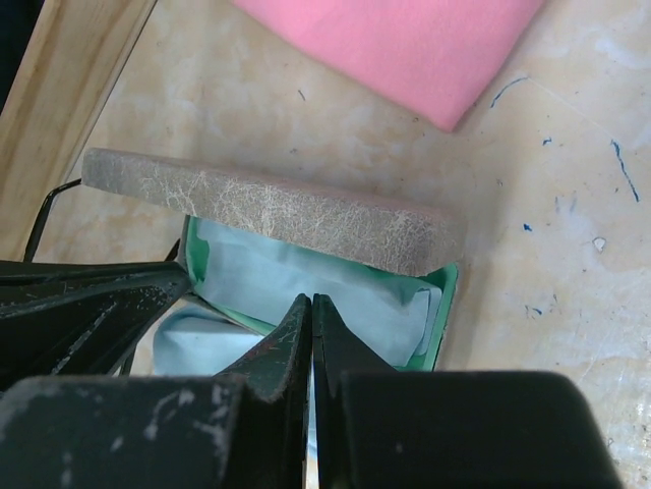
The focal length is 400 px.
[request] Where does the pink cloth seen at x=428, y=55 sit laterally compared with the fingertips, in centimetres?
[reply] right: 4.6 cm
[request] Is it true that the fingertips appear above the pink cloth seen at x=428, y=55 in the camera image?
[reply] no
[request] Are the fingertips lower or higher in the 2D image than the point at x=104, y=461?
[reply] higher
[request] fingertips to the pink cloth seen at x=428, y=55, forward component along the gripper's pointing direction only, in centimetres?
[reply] 8.5 cm
